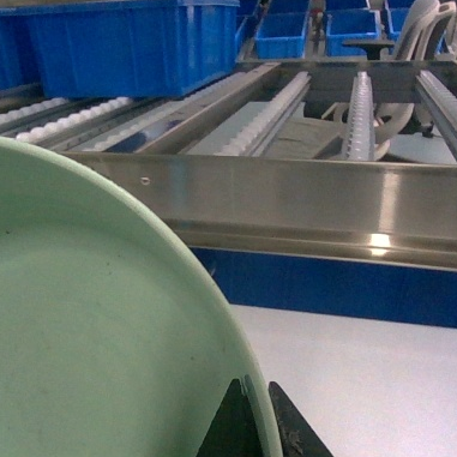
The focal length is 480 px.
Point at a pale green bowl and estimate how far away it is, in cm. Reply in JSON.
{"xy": [31, 353], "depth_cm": 12.5}
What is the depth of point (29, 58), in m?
1.059
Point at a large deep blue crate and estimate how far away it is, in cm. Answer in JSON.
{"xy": [155, 47], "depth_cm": 89.8}
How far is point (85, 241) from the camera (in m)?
0.109
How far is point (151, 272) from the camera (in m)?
0.105
